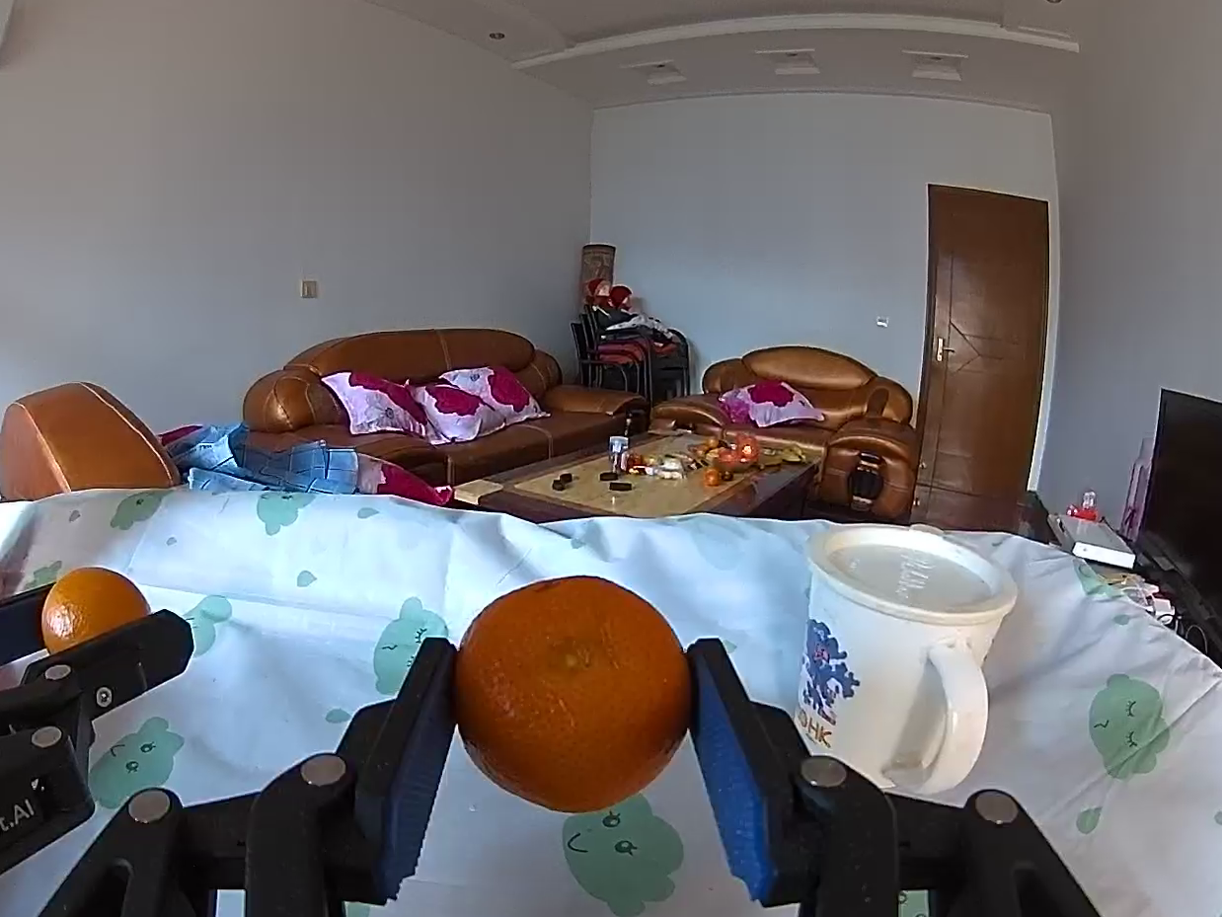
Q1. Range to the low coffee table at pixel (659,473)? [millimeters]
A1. 1931 millimeters.

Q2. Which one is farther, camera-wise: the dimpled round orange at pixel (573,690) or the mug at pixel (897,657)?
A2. The mug is deeper.

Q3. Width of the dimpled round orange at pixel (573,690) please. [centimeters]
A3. Looks like 4.3 centimeters.

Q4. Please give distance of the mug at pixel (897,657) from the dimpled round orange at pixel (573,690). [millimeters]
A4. That's roughly 161 millimeters.

